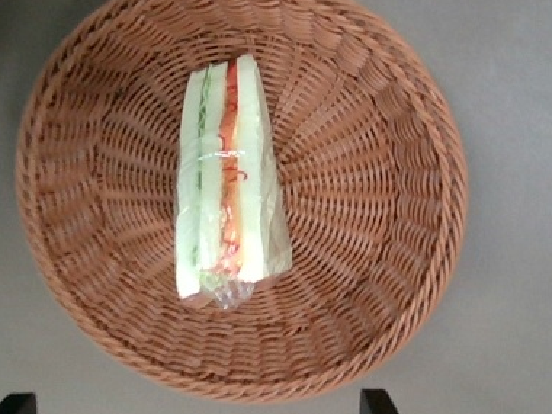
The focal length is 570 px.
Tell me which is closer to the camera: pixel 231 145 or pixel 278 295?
pixel 231 145

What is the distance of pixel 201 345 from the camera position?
0.426 metres

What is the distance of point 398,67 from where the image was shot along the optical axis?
32.0 centimetres

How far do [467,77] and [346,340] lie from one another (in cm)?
19.8

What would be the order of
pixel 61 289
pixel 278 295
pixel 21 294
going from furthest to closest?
1. pixel 21 294
2. pixel 278 295
3. pixel 61 289

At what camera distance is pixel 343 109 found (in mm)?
374

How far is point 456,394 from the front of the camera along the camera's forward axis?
17.71 inches

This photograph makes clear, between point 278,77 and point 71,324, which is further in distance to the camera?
point 71,324

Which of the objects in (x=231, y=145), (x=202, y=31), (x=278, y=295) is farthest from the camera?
(x=278, y=295)

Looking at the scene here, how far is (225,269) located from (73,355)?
247 mm

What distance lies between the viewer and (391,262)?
0.397 meters

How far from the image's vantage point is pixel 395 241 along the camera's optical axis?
1.303 ft

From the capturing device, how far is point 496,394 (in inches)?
17.57

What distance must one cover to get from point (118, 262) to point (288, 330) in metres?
0.138

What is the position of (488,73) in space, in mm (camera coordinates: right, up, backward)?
(142, 89, -370)

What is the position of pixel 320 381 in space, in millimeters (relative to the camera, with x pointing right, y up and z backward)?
(30, -119, -393)

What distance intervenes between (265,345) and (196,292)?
0.143 meters

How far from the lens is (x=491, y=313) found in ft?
1.393

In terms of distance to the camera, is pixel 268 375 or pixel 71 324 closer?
pixel 268 375

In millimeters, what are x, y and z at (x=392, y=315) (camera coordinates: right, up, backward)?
(78, -72, -380)

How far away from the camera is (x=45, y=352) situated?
478 millimetres

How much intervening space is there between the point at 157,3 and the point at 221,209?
12.9cm

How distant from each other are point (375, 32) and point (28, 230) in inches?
10.31
